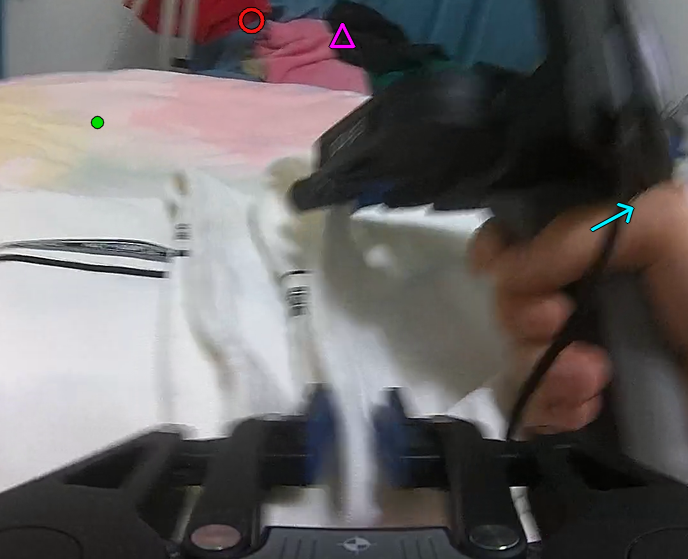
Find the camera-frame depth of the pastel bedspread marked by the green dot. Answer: 16.6 inches
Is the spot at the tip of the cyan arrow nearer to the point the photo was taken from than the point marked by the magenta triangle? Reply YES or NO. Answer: YES
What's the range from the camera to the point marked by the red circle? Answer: 47.0 inches
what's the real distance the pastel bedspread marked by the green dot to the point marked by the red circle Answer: 37.9 inches
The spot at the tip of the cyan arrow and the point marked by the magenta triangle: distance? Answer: 59.1 inches
